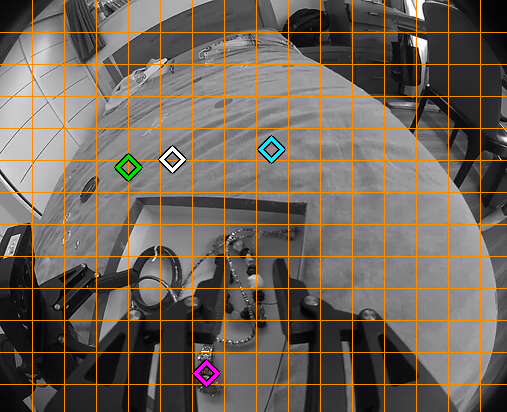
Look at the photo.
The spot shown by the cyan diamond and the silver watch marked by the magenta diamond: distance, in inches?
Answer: 9.9 in
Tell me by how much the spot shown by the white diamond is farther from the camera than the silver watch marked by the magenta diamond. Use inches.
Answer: 7.2 in
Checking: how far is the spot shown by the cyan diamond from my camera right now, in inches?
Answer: 9.3 in
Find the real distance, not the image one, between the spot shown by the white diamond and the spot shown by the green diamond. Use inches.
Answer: 5.2 in
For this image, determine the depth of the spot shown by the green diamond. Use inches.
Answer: 13.4 in
